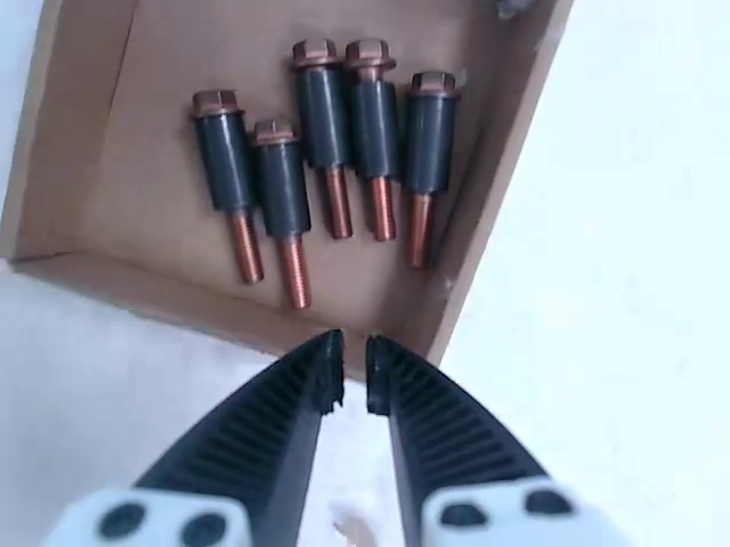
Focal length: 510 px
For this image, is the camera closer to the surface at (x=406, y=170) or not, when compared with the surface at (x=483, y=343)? Yes
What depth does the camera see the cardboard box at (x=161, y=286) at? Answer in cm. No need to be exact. 20
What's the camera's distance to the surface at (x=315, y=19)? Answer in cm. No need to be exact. 19
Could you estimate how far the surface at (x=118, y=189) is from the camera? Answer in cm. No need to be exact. 21
